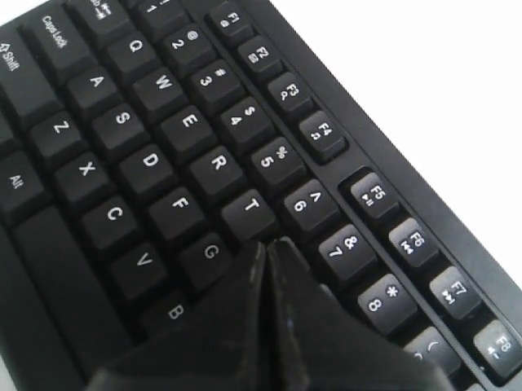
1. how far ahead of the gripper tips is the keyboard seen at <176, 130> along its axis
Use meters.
roughly 0.037 m
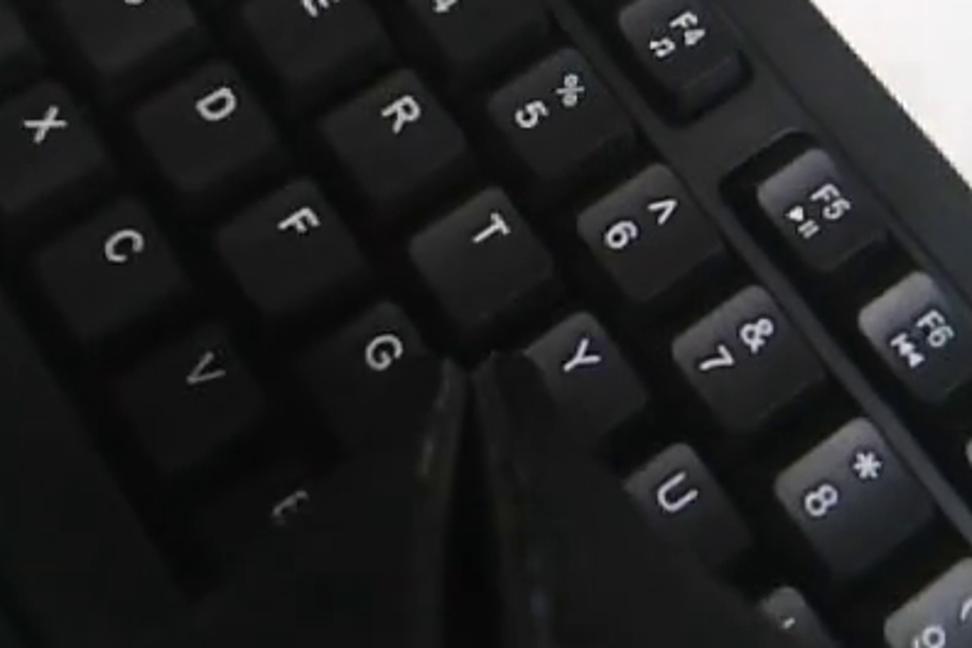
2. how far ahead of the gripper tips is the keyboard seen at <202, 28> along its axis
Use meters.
roughly 0.052 m
